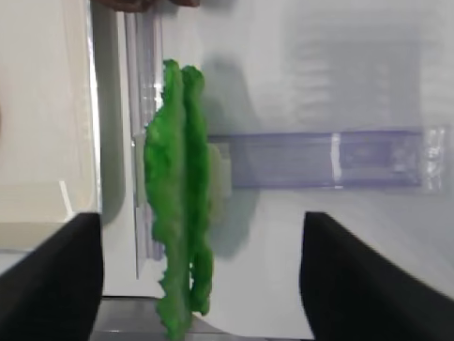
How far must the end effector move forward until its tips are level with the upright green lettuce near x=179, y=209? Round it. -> 4 centimetres
